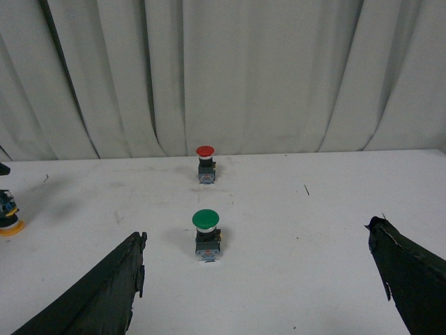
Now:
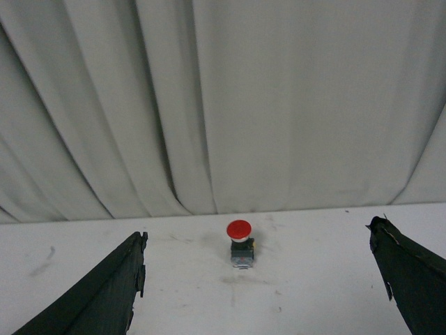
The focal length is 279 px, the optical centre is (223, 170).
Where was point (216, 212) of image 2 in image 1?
[186, 152]
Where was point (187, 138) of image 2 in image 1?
[169, 83]
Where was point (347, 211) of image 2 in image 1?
[286, 155]
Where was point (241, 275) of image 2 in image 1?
[205, 187]
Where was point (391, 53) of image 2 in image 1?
[309, 29]
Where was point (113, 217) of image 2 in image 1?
[99, 156]
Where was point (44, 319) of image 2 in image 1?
on the gripper
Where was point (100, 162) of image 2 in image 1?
[97, 101]
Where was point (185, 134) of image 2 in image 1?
[168, 80]
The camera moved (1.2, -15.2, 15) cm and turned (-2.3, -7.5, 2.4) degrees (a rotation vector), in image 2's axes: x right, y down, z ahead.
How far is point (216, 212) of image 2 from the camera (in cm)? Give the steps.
In image 1: (186, 152)
Lens distortion: small
Corrected for the turn = (186, 152) rotated by (2.3, 7.5, -2.4) degrees = (222, 142)
Shift in y = 142 − 212 = -70 px
Pixels from centre = 142 − 170 = -28 px
Depth = (focal length × move down − pixels from centre × move ahead) / shift = (279 × (-15.2) − (-28) × 15) / (-70) = (-4240.8 − (-420)) / (-70) = -3820.8 / (-70) = 54.6 cm
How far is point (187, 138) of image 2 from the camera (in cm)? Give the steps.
In image 1: (169, 83)
Lens distortion: small
Corrected for the turn = (169, 83) rotated by (2.3, 7.5, -2.4) degrees = (202, 74)
Shift in y = 74 − 138 = -64 px
Pixels from centre = 74 − 170 = -96 px
Depth = (focal length × move down − pixels from centre × move ahead) / shift = (279 × (-15.2) − (-96) × 15) / (-64) = (-4240.8 − (-1440)) / (-64) = -2800.8 / (-64) = 43.8 cm
